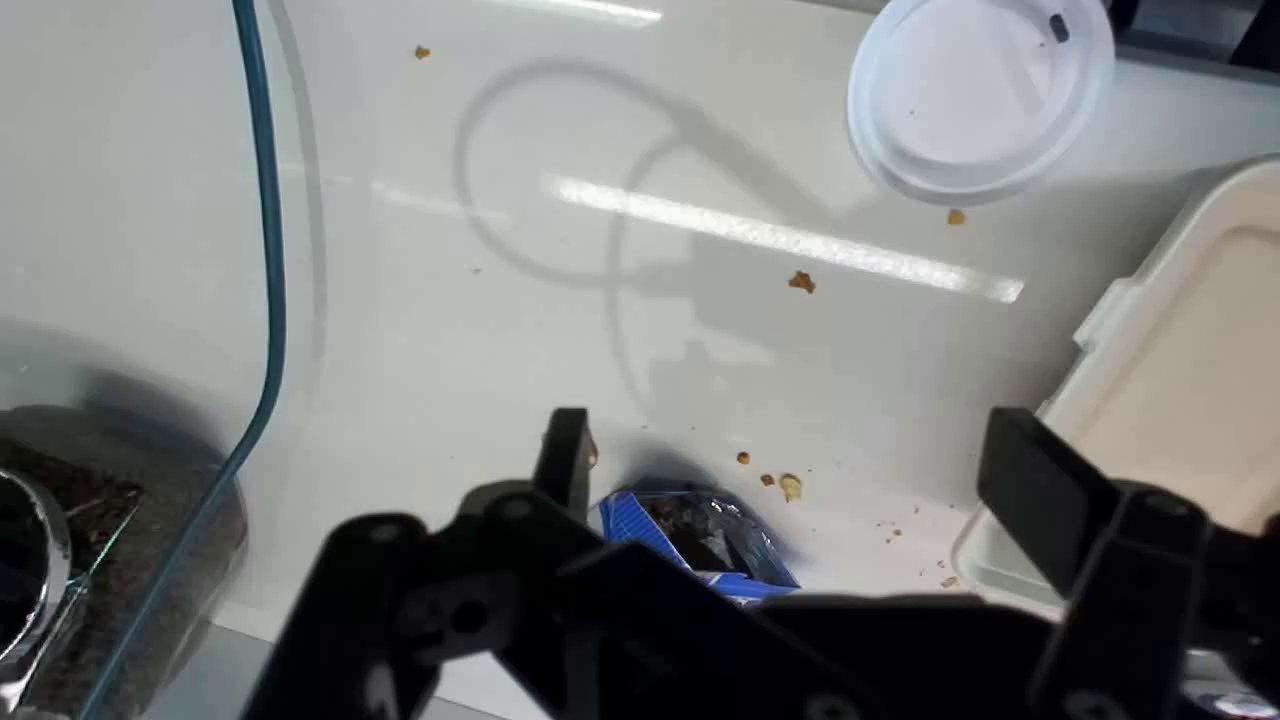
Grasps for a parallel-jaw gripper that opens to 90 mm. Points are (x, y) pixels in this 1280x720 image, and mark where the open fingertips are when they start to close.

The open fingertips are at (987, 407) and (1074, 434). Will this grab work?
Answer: No

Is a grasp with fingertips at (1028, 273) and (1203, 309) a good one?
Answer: Yes

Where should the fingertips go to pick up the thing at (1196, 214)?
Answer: [[1049, 283], [1166, 318]]

